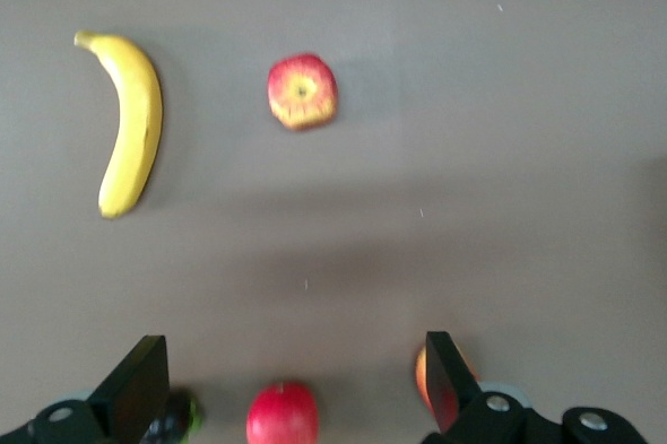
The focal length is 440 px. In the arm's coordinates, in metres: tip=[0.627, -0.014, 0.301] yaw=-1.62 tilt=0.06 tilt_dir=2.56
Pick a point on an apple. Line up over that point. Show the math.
Apple: pixel (303, 93)
Spot straight below the gripper: (326, 196)
Error right in the picture ≈ -0.017 m
Error up in the picture ≈ 0.106 m
Picture right, in the arm's axes = (cos(yaw), sin(yaw)) = (cos(-1.62), sin(-1.62)) = (-0.049, -0.999)
Picture up, in the arm's axes = (-sin(yaw), cos(yaw)) = (0.999, -0.049)
Move = error right × picture right + error up × picture up = -0.017 × (-0.049, -0.999) + 0.106 × (0.999, -0.049) = (0.107, 0.012) m
Goal = tip + move = (0.627, -0.014) + (0.107, 0.012) = (0.734, -0.002) m
Length of the move = √(0.107² + 0.012²) = 0.108 m
Lined up before moving (within 0.02 m)? 0.108 ≥ 0.02, so no
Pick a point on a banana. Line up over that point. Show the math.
Banana: pixel (131, 121)
Spot straight below the gripper: (326, 196)
Error right in the picture ≈ -0.191 m
Error up in the picture ≈ 0.084 m
Picture right, in the arm's axes = (cos(yaw), sin(yaw)) = (cos(-1.62), sin(-1.62)) = (-0.049, -0.999)
Picture up, in the arm's axes = (-sin(yaw), cos(yaw)) = (0.999, -0.049)
Move = error right × picture right + error up × picture up = -0.191 × (-0.049, -0.999) + 0.084 × (0.999, -0.049) = (0.093, 0.187) m
Goal = tip + move = (0.627, -0.014) + (0.093, 0.187) = (0.720, 0.173) m
Length of the move = √(0.093² + 0.187²) = 0.209 m
Lined up before moving (within 0.02 m)? 0.209 ≥ 0.02, so no
